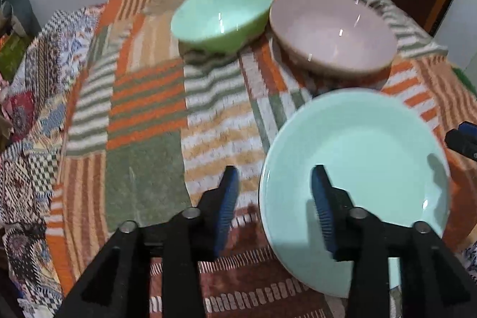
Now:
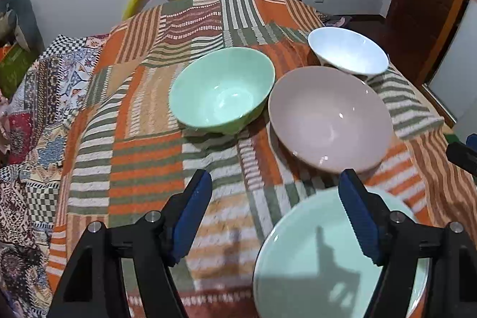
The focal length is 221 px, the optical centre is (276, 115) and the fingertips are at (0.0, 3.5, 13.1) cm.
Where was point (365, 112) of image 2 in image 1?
[367, 29]
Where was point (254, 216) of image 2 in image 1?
[259, 124]
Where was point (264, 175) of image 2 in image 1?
[268, 84]
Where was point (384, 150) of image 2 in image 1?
[391, 62]
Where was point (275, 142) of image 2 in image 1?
[278, 54]
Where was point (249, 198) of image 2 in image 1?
[252, 107]
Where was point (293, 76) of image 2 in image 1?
out of view
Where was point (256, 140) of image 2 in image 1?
[258, 55]
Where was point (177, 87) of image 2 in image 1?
[178, 16]
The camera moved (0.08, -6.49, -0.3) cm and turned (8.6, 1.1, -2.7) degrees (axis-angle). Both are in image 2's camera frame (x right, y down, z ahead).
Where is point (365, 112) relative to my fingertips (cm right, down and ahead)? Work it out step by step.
In image 1: (367, 29)
Lens distortion: too large to triangulate
Depth by eye ~ 28.3 cm
Right of the camera ~ 12.1 cm
Down from the camera ~ -0.4 cm
Offset = (right, down, depth) - fingertips = (12.1, -0.4, 28.3) - (0.0, 3.5, 13.1) = (12.1, -3.9, 15.2) cm
Would closing now pinch that exact spot? no
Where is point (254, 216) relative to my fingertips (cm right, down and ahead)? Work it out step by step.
In image 1: (259, 124)
Lens distortion: too large to triangulate
Depth by eye ~ 21.0 cm
Right of the camera ~ -2.2 cm
Down from the camera ~ 10.4 cm
Offset = (right, down, depth) - fingertips = (-2.2, 10.4, 21.0) - (0.0, 3.5, 13.1) = (-2.2, 6.9, 7.9) cm
Would closing now pinch that exact spot? no
